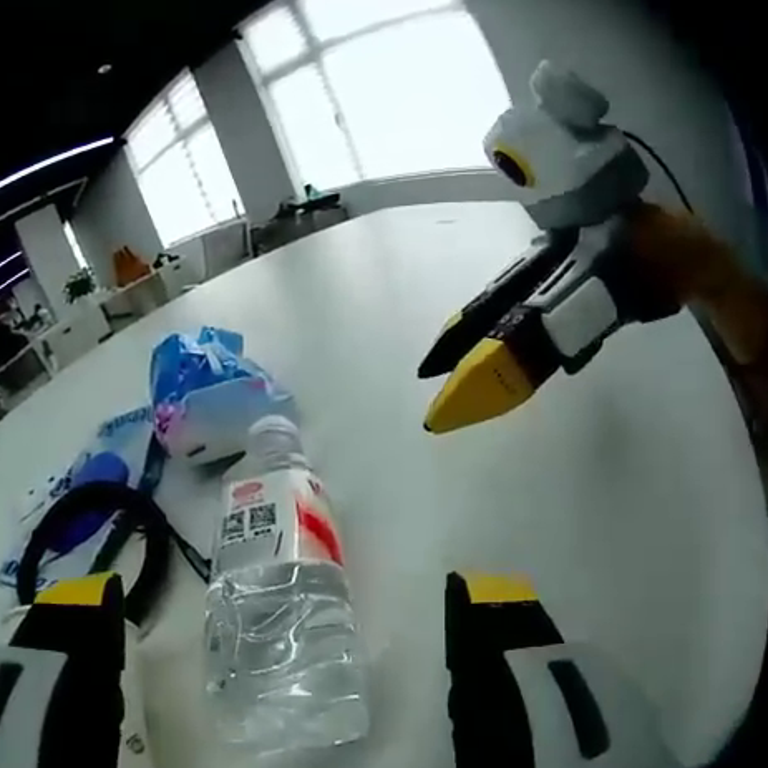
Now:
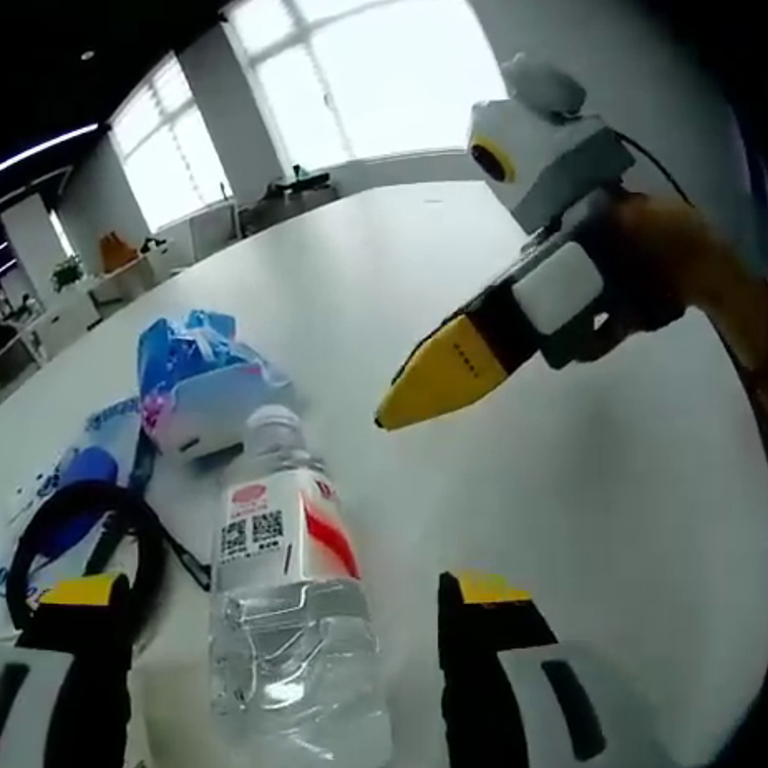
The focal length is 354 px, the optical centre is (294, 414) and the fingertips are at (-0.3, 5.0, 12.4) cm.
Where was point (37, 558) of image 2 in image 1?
[47, 552]
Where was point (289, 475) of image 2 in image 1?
[284, 473]
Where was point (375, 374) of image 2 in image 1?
[376, 391]
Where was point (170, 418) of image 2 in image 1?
[179, 425]
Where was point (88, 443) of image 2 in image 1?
[100, 449]
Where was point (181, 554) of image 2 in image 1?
[185, 549]
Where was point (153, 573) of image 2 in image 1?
[158, 566]
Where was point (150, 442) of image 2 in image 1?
[160, 447]
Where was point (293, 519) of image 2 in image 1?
[286, 511]
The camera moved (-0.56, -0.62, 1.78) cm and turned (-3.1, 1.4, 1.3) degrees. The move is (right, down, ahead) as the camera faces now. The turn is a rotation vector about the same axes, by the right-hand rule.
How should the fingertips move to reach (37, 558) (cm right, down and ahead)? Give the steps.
In image 1: (47, 552)
Lens distortion: too large to triangulate
Depth ≈ 19.3 cm
Right of the camera ≈ -18.9 cm
Down from the camera ≈ 10.5 cm
Offset = (right, down, depth) − fingertips = (-18.9, 10.5, 19.3) − (-0.3, 5.0, 12.4) = (-18.6, 5.5, 6.9) cm
Between the fingers? no
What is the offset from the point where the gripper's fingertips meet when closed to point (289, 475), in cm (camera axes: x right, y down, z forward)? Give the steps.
In image 1: (284, 473)
Lens distortion: small
With the camera's turn undone = (284, 473) rotated by (3.1, -1.4, -1.3) degrees = (277, 454)
Disparity in y = 454 − 475 = -21 px
Pixels from centre = 454 − 414 = 40 px
Depth = (focal length × move down − pixels from centre × move ahead) / disparity = (354 × (-0.62) − 40 × 1.78) / (-21) = (-219.48 − 71.2) / (-21) = -290.68 / (-21) = 13.8 cm
Right of the camera = (x − centre x) × depth / focal length = (289 − 294) × 13.8 / 354 = -0.2 cm
Down from the camera = (y − centre y) × depth / focal length = (475 − 414) × 13.8 / 354 = 2.4 cm
Offset = (right, down, depth) − fingertips = (-0.2, 2.4, 13.8) − (-0.3, 5.0, 12.4) = (0.1, -2.6, 1.4) cm
Between the fingers? no
